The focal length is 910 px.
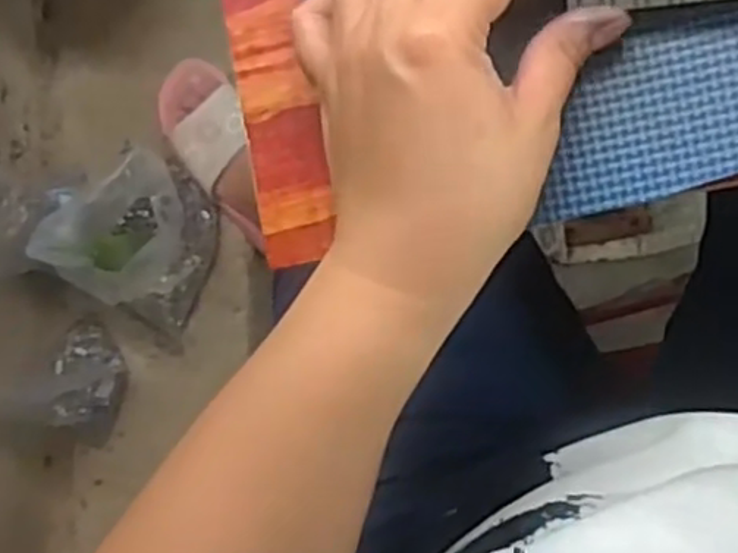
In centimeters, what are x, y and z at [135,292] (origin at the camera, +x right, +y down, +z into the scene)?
(-24.8, 1.7, 97.5)

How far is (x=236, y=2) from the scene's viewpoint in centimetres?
36.2

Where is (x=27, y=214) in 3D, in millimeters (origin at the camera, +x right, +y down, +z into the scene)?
(-380, -68, 1019)

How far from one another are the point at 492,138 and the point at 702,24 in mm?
96

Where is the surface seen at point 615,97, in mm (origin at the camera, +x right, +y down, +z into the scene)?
(87, -63, 323)

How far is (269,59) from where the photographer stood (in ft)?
1.173

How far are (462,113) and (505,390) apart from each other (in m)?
0.228

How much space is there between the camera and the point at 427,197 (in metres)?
0.280

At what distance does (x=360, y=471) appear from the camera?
1.076 ft

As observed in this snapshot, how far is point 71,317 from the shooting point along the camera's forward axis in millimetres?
1104

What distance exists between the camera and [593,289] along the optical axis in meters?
1.061

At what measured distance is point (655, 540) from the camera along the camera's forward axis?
307 mm

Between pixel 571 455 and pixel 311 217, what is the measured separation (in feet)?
0.521

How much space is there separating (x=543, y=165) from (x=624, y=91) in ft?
0.159

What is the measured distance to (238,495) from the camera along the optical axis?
30.4cm

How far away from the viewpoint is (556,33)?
309 millimetres
